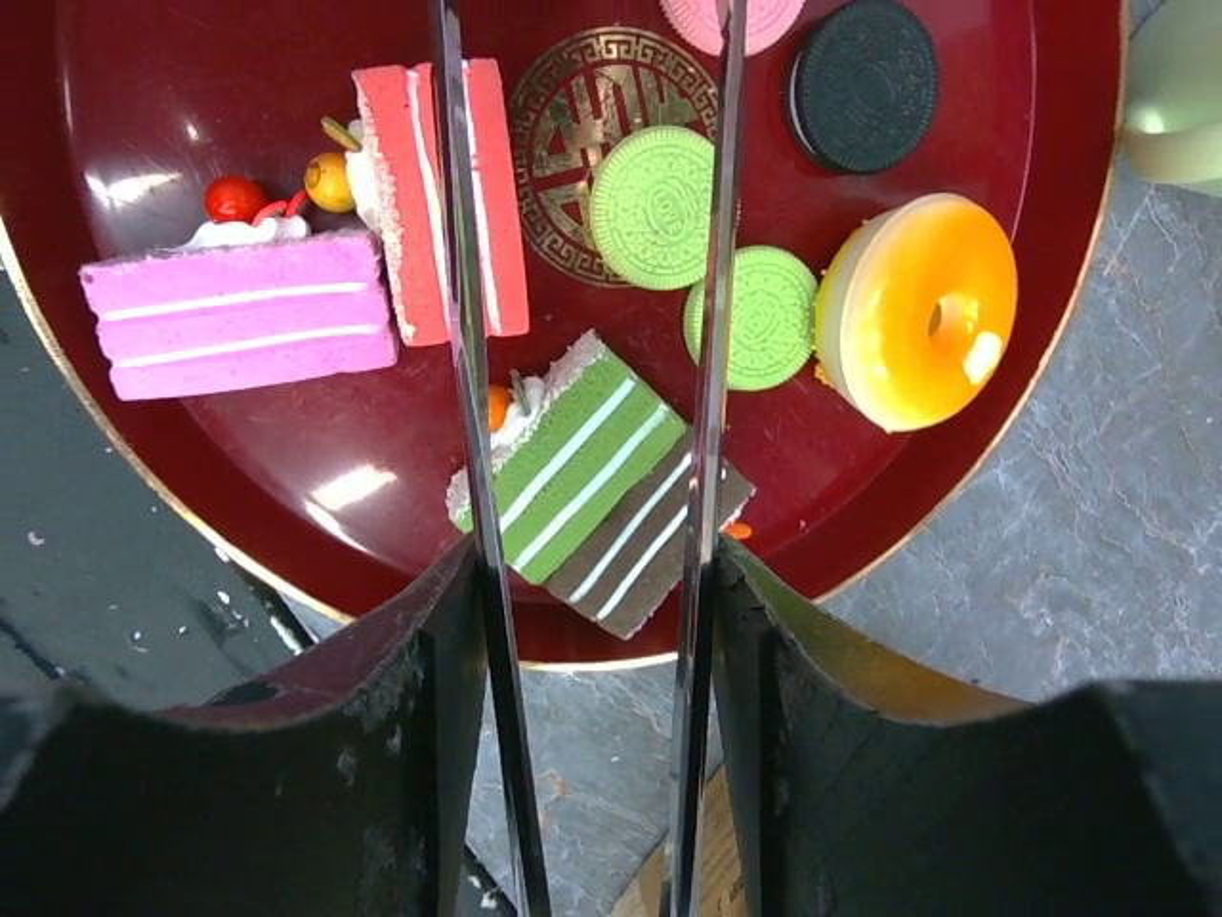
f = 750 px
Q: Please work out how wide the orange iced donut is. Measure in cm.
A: 6.9 cm.
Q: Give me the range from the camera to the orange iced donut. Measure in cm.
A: 21.3 cm.
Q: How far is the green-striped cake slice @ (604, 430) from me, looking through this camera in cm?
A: 20.8 cm.
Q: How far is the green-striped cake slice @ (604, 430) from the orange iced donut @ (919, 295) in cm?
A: 9.8 cm.
